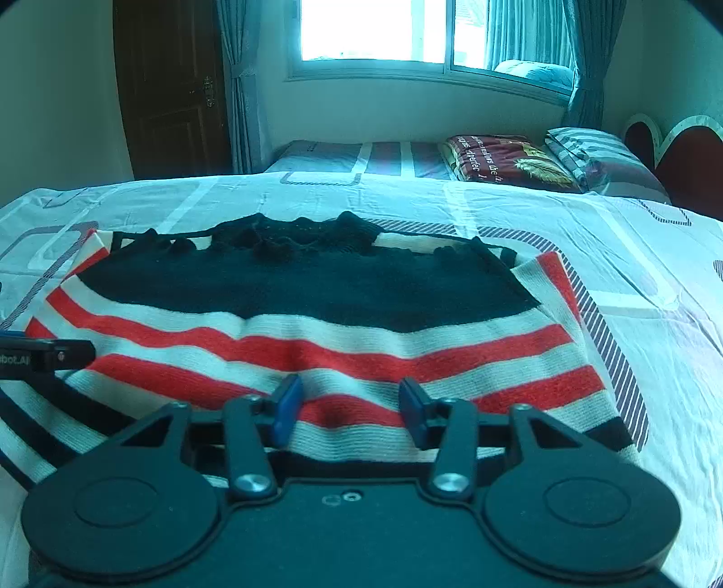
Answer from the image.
I want to know how far the striped pillow at column 596, row 153 is from the camera. In inches, please. Just the number. 40.2
Camera-to-dark door at column 176, row 86 range (inches)? Just the number. 59.0
hey which is further back, point column 403, row 270 or the folded dark red blanket at column 505, row 164 folded dark red blanket at column 505, row 164
Tell me if point column 328, row 391 is beyond 10 inches from the camera. no
How much distance separates the camera from point column 167, row 295 (inches)? Just the number. 8.5
